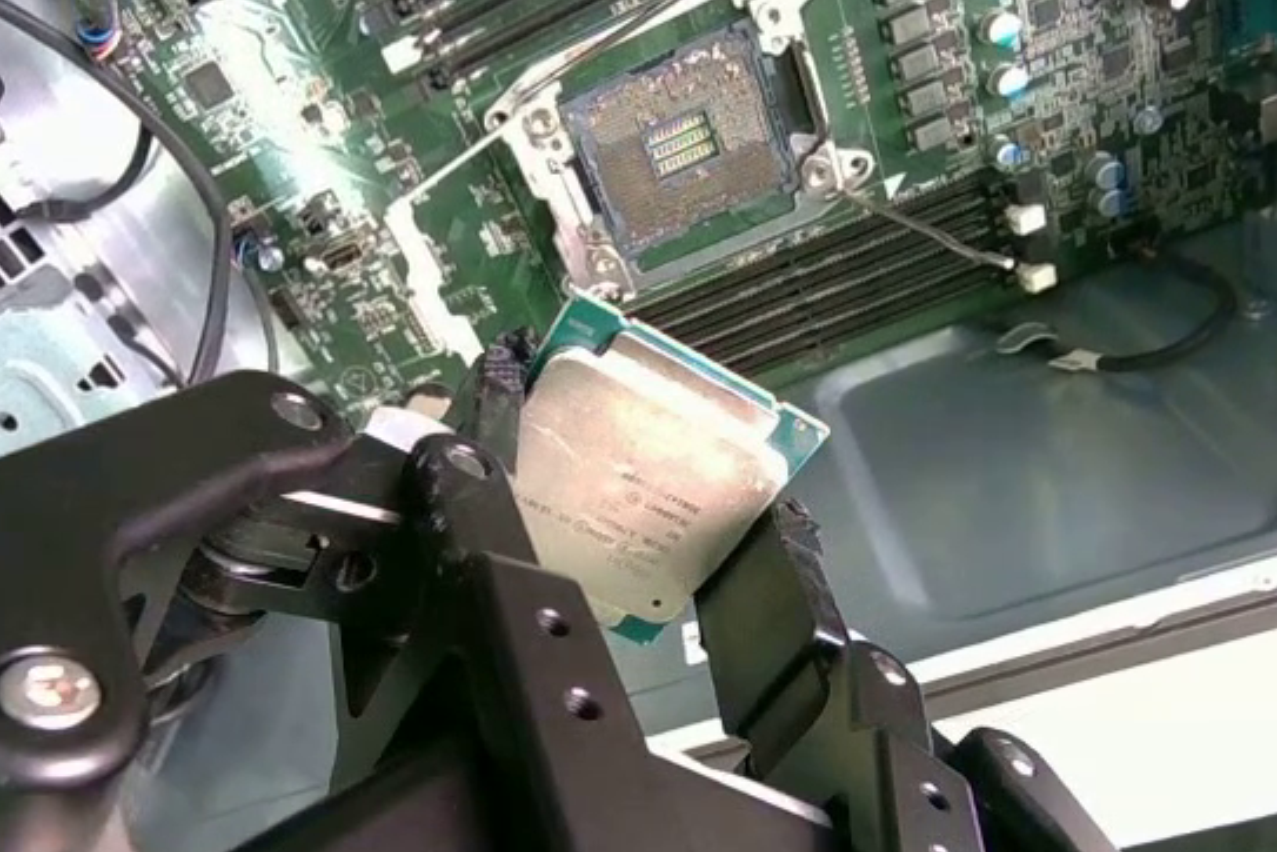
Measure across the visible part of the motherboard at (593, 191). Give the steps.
Physical span ≈ 32.2 cm
Edges: (224, 191), (1264, 191)
Span in pixels = 1264 - 224 = 1040 px
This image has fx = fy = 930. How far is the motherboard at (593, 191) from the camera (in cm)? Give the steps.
Depth = focal length × physical span / span in pixels = 930 × 32.2 / 1040 = 28.8 cm
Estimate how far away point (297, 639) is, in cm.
33.8
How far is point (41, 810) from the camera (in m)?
0.06
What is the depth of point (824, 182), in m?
0.28
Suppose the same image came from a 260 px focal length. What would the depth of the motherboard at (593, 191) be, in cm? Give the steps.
Depth = focal length × physical span / span in pixels = 260 × 32.2 / 1040 = 8.1 cm
